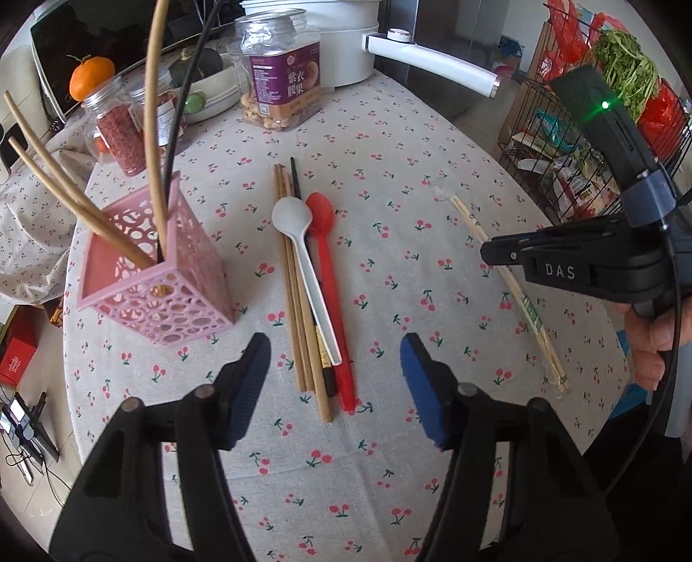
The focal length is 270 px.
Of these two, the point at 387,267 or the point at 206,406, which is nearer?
the point at 206,406

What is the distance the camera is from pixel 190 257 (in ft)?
0.456

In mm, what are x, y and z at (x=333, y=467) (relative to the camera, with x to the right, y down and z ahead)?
(0, 133, 144)

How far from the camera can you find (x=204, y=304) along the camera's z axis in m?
0.152

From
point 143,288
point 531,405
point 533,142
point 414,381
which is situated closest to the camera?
point 531,405

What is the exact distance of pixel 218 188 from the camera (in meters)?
0.263

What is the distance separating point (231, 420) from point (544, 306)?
0.262m

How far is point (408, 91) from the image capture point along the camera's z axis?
0.376 meters

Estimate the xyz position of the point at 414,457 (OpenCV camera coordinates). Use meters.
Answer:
(0.056, 0.129, 0.145)

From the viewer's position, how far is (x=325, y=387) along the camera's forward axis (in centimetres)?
16.8

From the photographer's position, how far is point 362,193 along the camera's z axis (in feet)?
0.846

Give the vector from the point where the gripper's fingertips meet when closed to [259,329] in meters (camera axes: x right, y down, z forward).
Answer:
(-0.056, 0.009, 0.062)

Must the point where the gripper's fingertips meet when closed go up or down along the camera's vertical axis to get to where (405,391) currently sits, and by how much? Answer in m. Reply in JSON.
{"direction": "down", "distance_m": 0.050}

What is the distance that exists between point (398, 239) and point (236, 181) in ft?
0.599

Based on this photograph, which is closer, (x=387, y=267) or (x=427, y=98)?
(x=387, y=267)

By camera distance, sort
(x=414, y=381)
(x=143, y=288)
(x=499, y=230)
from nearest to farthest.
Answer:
(x=414, y=381) → (x=143, y=288) → (x=499, y=230)

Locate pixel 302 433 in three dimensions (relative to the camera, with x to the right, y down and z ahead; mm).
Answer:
(-21, 110, 156)

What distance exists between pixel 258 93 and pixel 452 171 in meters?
0.253

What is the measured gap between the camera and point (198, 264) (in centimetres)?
15.0

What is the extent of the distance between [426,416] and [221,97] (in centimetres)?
42.7

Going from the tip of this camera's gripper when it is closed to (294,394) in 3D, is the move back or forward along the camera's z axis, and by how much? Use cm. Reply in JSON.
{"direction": "forward", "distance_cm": 4.0}

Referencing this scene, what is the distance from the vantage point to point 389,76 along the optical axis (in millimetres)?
480

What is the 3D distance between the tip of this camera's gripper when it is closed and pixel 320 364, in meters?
0.054

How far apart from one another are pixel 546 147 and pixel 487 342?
441mm

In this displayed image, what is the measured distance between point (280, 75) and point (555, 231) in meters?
0.307

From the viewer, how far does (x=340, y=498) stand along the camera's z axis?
5.20 inches

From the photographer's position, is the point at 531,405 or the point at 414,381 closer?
the point at 531,405
